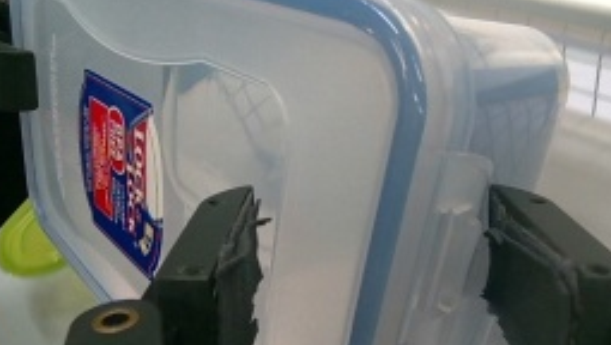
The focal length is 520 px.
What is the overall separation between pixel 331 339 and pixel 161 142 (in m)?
0.094

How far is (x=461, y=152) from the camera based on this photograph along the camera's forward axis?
0.083 meters

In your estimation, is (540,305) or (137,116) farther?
(137,116)

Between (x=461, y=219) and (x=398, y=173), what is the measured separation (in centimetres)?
1.8

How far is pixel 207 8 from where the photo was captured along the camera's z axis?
0.117 m

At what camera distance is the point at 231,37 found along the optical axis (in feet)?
0.361

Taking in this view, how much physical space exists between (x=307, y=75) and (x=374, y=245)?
0.032m

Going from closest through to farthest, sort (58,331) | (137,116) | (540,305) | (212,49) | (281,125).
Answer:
(540,305) < (281,125) < (212,49) < (137,116) < (58,331)

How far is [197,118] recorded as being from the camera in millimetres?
138

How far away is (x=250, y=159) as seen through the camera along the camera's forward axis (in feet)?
0.381

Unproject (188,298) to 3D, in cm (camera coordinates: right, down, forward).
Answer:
(-1.5, 1.6, 6.7)

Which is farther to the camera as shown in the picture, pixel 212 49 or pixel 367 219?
pixel 212 49

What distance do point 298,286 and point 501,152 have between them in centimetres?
4.7

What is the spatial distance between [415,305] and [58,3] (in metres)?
0.173

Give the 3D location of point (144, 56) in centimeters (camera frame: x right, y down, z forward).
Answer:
(-4.8, -3.5, 16.0)

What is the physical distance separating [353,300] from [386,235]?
14 mm

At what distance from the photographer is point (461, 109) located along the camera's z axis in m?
0.080

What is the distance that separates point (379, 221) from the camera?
8.4 cm

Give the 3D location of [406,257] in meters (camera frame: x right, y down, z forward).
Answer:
(0.017, 0.014, 0.084)

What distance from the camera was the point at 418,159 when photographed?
0.257 ft

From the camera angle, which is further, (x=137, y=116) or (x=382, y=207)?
(x=137, y=116)

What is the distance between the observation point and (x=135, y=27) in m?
0.160

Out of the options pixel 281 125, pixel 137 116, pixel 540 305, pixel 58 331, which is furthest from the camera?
pixel 58 331
